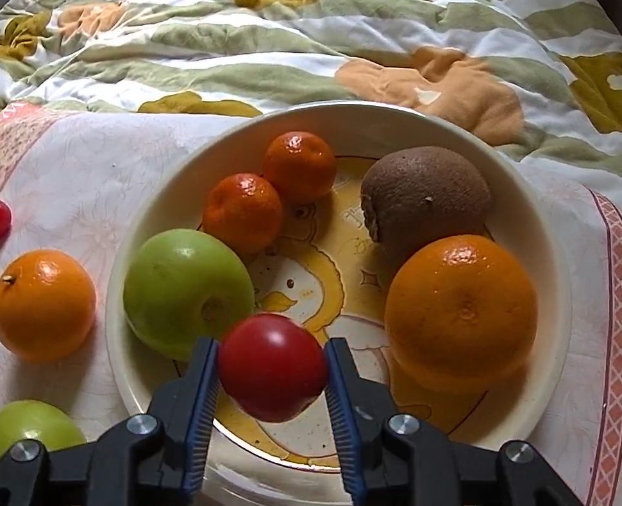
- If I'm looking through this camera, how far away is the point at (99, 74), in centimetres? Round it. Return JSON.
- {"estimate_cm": 70}
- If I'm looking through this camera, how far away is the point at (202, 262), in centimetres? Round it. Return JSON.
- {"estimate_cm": 14}
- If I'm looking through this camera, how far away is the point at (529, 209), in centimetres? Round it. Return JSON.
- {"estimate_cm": 16}
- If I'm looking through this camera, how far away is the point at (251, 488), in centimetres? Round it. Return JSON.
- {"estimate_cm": 12}
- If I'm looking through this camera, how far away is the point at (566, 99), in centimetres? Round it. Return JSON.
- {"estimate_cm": 46}
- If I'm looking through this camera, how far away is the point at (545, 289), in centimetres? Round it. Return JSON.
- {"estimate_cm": 14}
